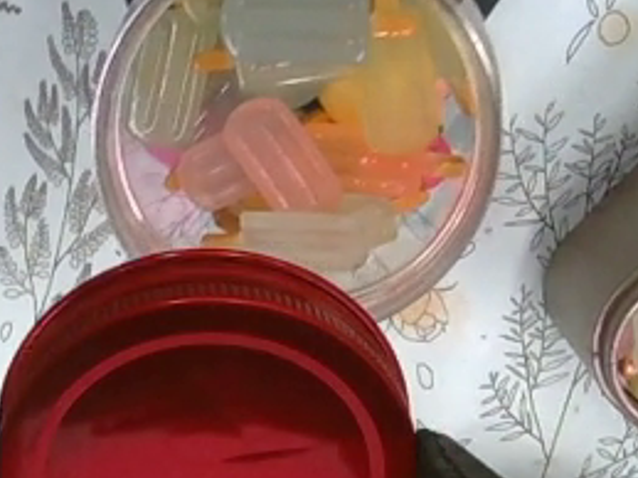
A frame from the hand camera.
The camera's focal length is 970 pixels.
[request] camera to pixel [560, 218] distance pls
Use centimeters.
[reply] 28.0
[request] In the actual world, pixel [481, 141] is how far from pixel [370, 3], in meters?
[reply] 0.034
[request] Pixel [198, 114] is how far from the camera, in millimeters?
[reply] 190
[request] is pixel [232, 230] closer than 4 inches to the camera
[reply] nope
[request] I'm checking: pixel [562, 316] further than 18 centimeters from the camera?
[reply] yep
